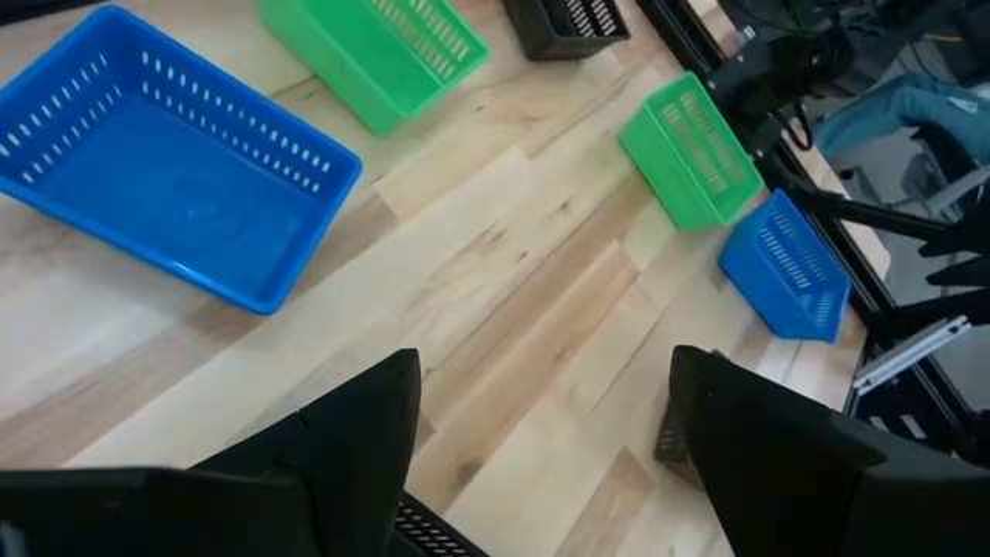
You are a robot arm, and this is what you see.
how wide the green basket at (703, 160) is, in cm? Roughly is fine. Tell me briefly. Answer: Roughly 16 cm.
what is distance of the black basket at (424, 525) to the camera
Measure in cm. Roughly is fine. Tell me briefly. Answer: Estimated at 29 cm.
How far does the camera sit from the green basket at (703, 160), in cm? Roughly is fine. Tell me briefly. Answer: Close to 60 cm.
What's the spatial distance between the blue basket at (152, 153) and the green basket at (703, 160), in cm? Roughly is fine. Tell me briefly. Answer: approx 55 cm
